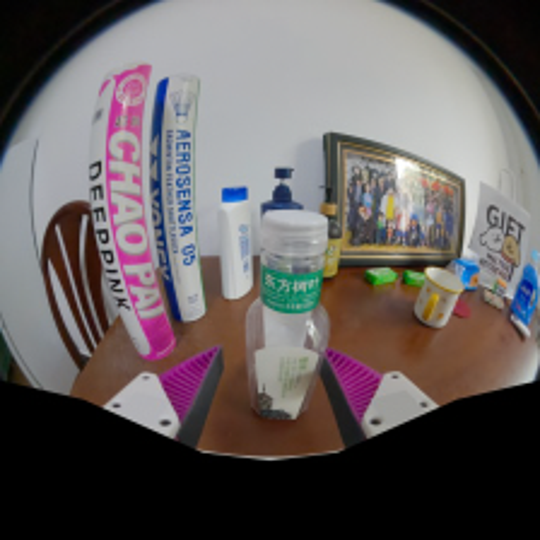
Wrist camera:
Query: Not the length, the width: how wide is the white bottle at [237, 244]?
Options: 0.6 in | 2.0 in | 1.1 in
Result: 2.0 in
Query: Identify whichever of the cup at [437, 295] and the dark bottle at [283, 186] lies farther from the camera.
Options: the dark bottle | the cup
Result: the dark bottle
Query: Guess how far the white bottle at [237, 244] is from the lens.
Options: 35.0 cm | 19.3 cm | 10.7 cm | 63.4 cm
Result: 35.0 cm
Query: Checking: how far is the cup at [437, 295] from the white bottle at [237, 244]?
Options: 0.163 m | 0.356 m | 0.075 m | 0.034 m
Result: 0.356 m
